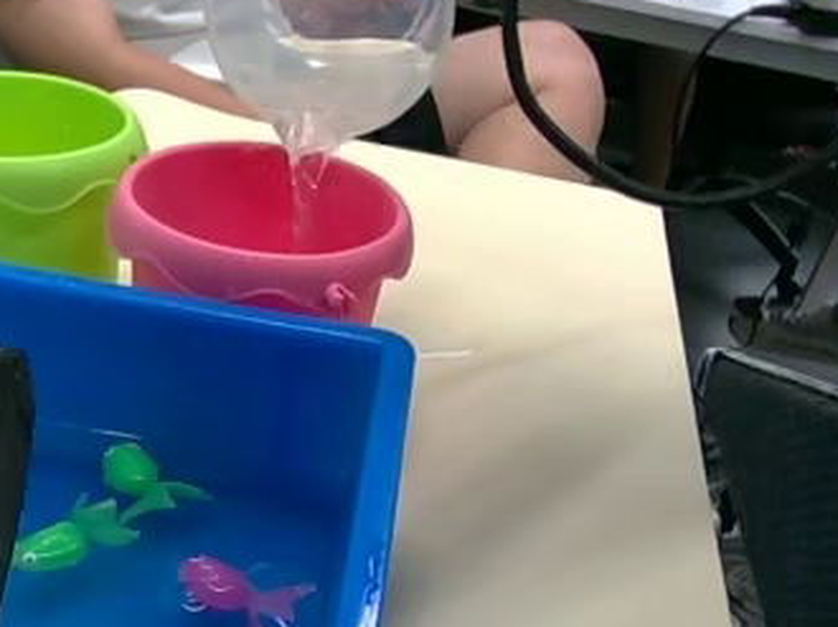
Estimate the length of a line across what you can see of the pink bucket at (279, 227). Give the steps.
True size ≈ 10.9 cm
Edge pixels: (115, 200), (413, 250)
Apparent size = √((413 − 115)² + (250 − 200)²) = 302 px
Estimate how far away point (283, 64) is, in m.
0.35
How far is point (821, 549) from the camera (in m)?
0.08
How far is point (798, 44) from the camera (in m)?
1.01
